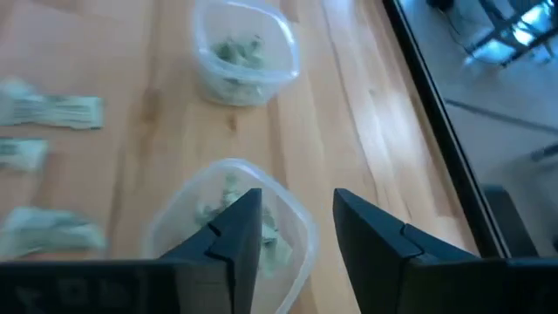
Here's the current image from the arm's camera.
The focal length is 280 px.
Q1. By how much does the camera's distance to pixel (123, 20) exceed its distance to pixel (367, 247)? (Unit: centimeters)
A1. 17.1 centimetres

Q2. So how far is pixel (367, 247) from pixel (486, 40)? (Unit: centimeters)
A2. 364.3 centimetres

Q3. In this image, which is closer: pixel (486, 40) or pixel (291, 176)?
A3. pixel (291, 176)

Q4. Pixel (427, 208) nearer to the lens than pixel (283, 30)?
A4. no

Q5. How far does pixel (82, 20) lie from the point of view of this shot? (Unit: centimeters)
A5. 23.5 centimetres

